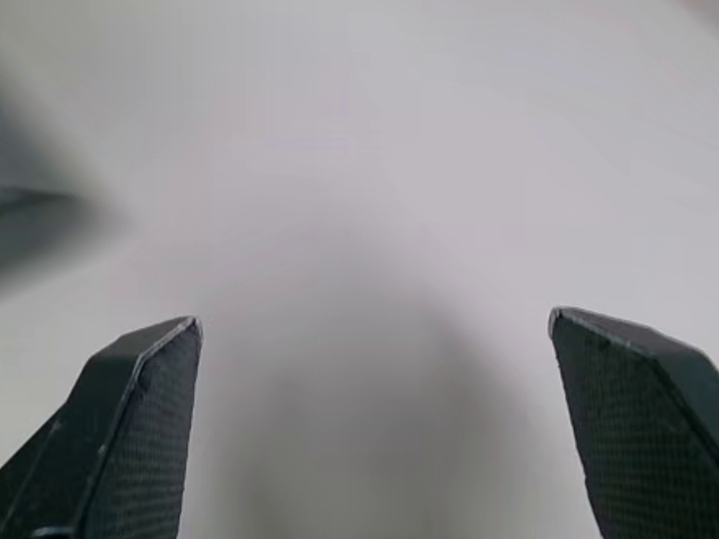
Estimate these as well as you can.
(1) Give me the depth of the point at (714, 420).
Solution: around 6.7cm
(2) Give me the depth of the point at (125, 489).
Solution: around 6.4cm
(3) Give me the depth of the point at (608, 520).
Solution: around 8.4cm
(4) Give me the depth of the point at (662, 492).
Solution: around 7.1cm
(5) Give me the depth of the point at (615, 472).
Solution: around 8.2cm
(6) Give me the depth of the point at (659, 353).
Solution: around 7.6cm
